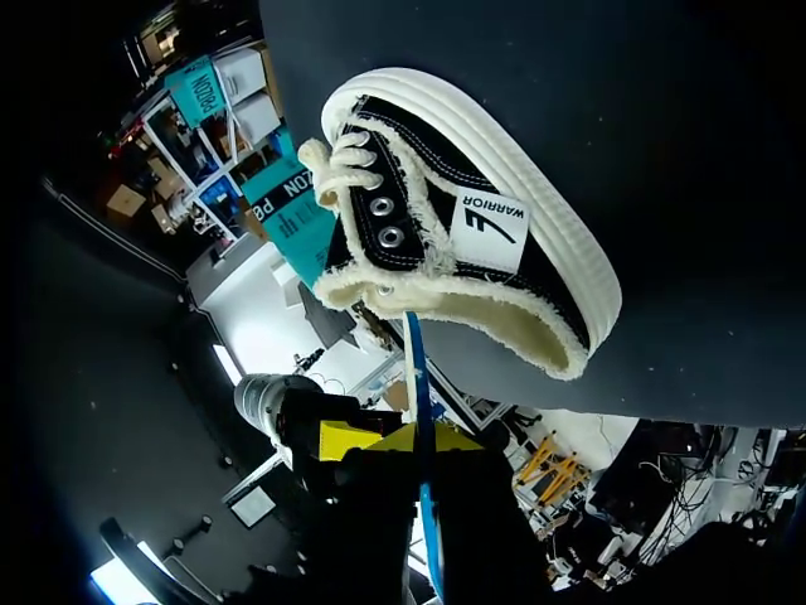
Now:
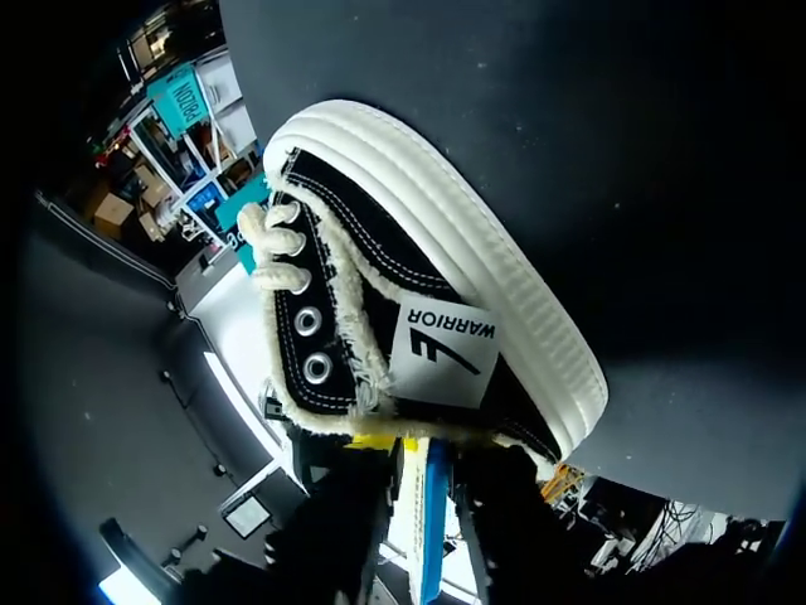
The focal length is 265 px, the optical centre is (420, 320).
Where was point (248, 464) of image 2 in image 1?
[253, 456]
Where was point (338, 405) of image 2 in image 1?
[408, 262]
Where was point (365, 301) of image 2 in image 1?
[429, 194]
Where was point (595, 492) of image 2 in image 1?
[603, 483]
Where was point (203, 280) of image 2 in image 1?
[214, 273]
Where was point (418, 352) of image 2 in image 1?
[471, 224]
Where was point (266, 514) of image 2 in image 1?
[271, 505]
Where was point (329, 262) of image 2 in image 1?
[399, 168]
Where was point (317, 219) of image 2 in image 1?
[387, 141]
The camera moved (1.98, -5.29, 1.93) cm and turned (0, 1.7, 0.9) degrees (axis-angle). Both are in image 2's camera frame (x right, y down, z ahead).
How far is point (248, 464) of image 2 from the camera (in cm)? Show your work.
In image 1: (253, 456)
Lens distortion: too large to triangulate
Depth: about 240.2 cm
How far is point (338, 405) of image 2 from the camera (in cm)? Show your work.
In image 1: (408, 262)
Lens distortion: small
With the camera's turn undone = (408, 262) rotated by (0, -1.7, -0.9) degrees = (399, 262)
Parallax in y = 262 - 405 = -143 px
Pixels from centre = 262 - 320 = -58 px
Depth = (focal length * move down - pixels from centre * move ahead) / parallax = (265 * (-5.29) - (-58) * 1.93) / (-143) = (-1401.85 - (-111.94)) / (-143) = -1289.91 / (-143) = 9.0 cm
